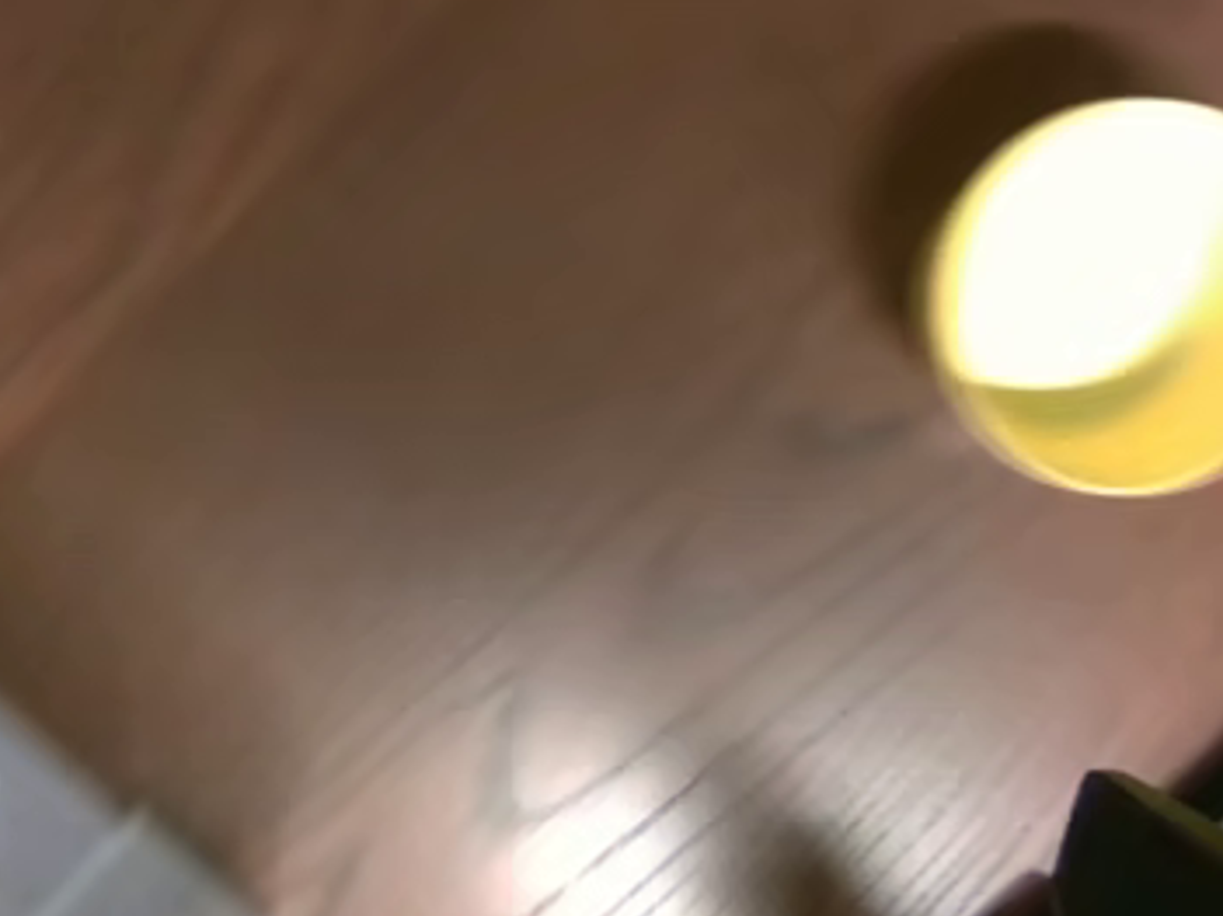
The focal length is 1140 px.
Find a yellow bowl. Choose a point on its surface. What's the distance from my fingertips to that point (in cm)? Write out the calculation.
Where the fingertips would meet: pixel (499, 856), depth ≈ 9.5 cm
Yellow bowl: pixel (1134, 290), depth ≈ 38.1 cm
Forward = object depth - fingertip depth = 38.1 - 9.5 = 28.6 cm
Right of the fingertips ≈ 21.4 cm
Down from the fingertips ≈ -8.6 cm
Distance = √(forward² + right² + down²) = √(28.6² + 21.4² + (-8.6)²) = 36.7 cm
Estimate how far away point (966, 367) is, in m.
0.378
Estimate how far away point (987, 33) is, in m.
0.371
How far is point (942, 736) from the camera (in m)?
0.404
